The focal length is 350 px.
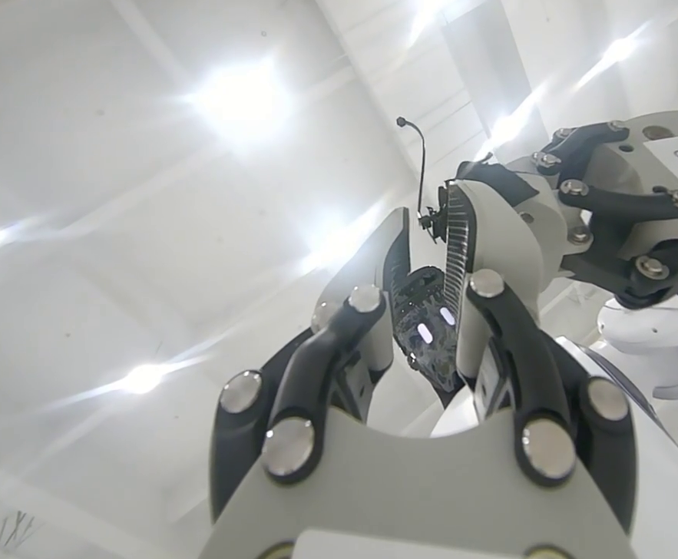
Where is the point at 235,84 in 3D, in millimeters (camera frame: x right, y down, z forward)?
(-635, -1214, 2120)

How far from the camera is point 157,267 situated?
2.69 meters

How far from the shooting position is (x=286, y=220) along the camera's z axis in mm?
2603

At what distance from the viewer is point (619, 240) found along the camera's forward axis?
13.3 centimetres

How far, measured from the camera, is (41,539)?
3.13 meters

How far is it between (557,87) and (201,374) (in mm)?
3635

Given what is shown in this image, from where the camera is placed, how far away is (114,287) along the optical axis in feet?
8.83

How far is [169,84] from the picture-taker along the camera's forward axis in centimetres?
214.4

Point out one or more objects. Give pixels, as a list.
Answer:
- zip tie [422,163]

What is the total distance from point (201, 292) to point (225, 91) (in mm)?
1401

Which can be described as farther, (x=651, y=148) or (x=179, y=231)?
(x=179, y=231)

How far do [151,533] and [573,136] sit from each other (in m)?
3.86

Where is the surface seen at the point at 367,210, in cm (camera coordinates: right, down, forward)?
(23.5, -55.8, 269.9)

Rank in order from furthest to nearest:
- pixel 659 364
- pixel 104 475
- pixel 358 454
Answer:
1. pixel 104 475
2. pixel 659 364
3. pixel 358 454

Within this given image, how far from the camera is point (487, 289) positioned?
0.09 meters

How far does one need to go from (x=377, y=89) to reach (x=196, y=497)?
344.7cm

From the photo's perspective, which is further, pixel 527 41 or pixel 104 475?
pixel 104 475

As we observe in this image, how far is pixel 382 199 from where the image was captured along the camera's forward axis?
106.00 inches
